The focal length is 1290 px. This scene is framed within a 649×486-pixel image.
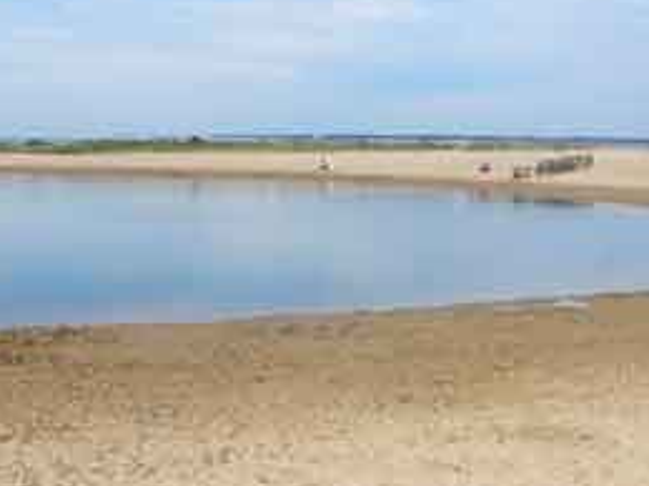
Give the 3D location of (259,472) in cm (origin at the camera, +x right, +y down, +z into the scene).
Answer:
(-40, 142, 800)

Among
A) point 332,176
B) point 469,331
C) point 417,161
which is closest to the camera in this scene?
point 469,331

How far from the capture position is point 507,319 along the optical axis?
51.2ft

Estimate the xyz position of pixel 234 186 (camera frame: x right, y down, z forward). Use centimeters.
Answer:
(-368, -230, 5295)

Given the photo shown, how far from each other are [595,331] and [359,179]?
142 feet

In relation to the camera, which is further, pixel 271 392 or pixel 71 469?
pixel 271 392

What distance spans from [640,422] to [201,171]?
56.1 metres

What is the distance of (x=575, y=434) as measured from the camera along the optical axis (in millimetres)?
8965

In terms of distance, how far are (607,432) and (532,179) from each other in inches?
1861

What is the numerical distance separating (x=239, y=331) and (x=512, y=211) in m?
25.3

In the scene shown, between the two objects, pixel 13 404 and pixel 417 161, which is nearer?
pixel 13 404

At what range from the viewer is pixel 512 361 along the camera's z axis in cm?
1219

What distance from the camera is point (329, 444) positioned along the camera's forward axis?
28.5 feet

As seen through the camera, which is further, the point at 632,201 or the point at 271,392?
the point at 632,201

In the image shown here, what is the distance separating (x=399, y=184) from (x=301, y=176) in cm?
654

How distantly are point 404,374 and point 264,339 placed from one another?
2891 mm

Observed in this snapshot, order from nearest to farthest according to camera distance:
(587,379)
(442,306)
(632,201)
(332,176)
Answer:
(587,379) < (442,306) < (632,201) < (332,176)

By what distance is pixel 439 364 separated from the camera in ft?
39.6

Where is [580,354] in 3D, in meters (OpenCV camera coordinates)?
(2.53, 1.10, 12.61)

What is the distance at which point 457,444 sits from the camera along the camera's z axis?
8.70m

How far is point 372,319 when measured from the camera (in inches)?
619

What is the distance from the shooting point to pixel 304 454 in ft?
27.6

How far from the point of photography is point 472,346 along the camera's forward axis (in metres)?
13.2
